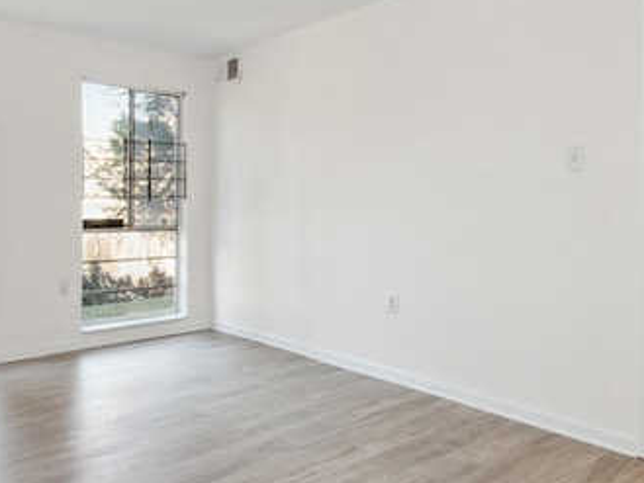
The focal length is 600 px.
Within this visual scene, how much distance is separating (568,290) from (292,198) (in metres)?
2.33

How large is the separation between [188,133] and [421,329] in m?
2.91

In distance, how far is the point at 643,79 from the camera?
2742 millimetres

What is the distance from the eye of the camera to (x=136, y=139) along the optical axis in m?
5.16

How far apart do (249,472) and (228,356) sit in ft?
6.63

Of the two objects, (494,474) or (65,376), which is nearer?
(494,474)

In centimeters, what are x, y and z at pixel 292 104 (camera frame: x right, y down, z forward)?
(-24, -110, 472)

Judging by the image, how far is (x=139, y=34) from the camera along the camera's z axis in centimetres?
471

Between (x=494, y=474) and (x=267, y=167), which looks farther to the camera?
(x=267, y=167)

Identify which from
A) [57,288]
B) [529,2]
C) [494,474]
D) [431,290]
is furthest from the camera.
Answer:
[57,288]

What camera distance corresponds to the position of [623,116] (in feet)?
9.28

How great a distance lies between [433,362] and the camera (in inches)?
148

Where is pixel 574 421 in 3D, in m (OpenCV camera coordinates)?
(1.26, 0.89, 3.09)

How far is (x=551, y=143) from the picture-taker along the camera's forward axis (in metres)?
3.11

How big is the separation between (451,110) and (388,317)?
1419mm

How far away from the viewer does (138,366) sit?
14.3ft

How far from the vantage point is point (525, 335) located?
3282mm

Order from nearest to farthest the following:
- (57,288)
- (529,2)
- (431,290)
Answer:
(529,2), (431,290), (57,288)

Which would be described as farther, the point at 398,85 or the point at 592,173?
the point at 398,85

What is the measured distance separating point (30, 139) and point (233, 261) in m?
1.97

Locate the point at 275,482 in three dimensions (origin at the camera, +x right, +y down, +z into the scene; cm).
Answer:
(-20, 101, 259)

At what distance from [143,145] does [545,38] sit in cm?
347

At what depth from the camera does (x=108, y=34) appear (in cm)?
470
